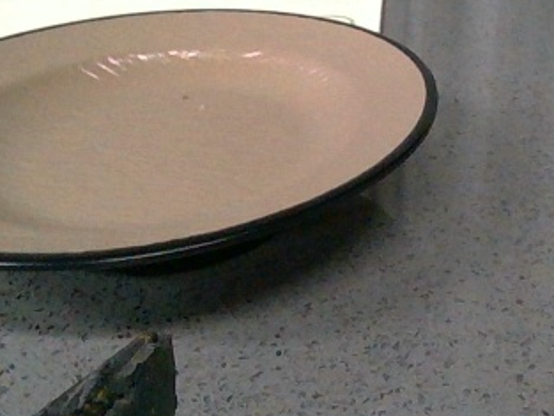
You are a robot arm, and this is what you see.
Determine the distance from the surface at <291, 165> to the surface at <323, 296>. (Unit: metres) Return JSON.
Answer:
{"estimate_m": 0.067}
Determine the distance from the surface at <220, 411> to the surface at <18, 236>. (Unit: metres) Return JSON.
Answer:
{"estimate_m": 0.079}
Determine the distance from the surface at <230, 225> to the surface at <64, 84>. (Unit: metres) Return JSON.
Answer:
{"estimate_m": 0.181}
Would the surface at <323, 296> be more than 0.14 m from the camera in this shot? Return JSON.
Answer:
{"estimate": true}
Distance from camera to the surface at <64, 84> minus distance to the surface at <18, 236>: what is it in metres? Return JSON.
Answer:
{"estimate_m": 0.129}
What's nearer the camera in this picture, the surface at <291, 165> or the surface at <230, 225>? Return JSON.
Answer:
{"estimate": "surface at <230, 225>"}
